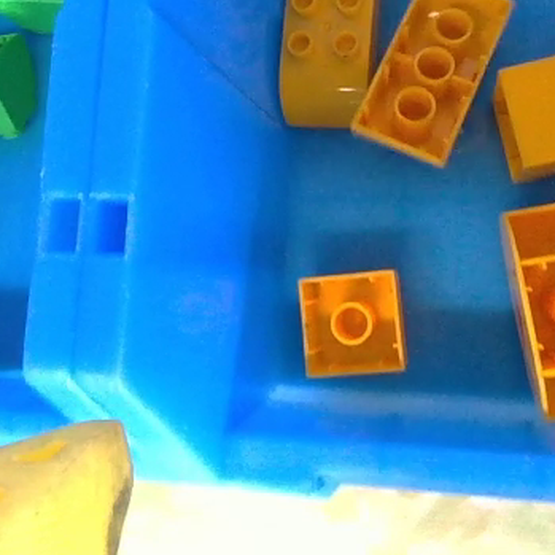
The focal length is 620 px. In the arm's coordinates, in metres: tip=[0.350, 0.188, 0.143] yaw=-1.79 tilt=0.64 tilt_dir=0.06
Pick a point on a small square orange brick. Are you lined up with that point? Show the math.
Small square orange brick: pixel (353, 326)
Where the gripper would land if lowered straight down: (419, 368)
Error right in the image ≈ -0.019 m
Error up in the image ≈ 0.015 m
Image right, in the arm's axes = (cos(yaw), sin(yaw)) = (cos(-1.79), sin(-1.79)) = (-0.217, -0.976)
Image up, in the arm's axes = (-sin(yaw), cos(yaw)) = (0.976, -0.217)
Move = error right × image right + error up × image up = -0.019 × (-0.217, -0.976) + 0.015 × (0.976, -0.217) = (0.019, 0.015) m
New position = tip + move = (0.350, 0.188) + (0.019, 0.015) = (0.369, 0.203) m
Distance to move = √(0.019² + 0.015²) = 0.024 m
Lined up (within 0.02 m)? 0.024 ≥ 0.02, so no
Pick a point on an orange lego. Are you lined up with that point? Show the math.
Orange lego: pixel (414, 112)
Where the gripper would land if lowered straight down: (419, 368)
Error right in the image ≈ 0.004 m
Error up in the image ≈ 0.086 m
Image right, in the arm's axes = (cos(yaw), sin(yaw)) = (cos(-1.79), sin(-1.79)) = (-0.217, -0.976)
Image up, in the arm's axes = (-sin(yaw), cos(yaw)) = (0.976, -0.217)
Move = error right × image right + error up × image up = 0.004 × (-0.217, -0.976) + 0.086 × (0.976, -0.217) = (0.083, -0.023) m
New position = tip + move = (0.350, 0.188) + (0.083, -0.023) = (0.433, 0.165) m
Distance to move = √(0.083² + (-0.023)²) = 0.086 m
Lined up (within 0.02 m)? 0.086 ≥ 0.02, so no
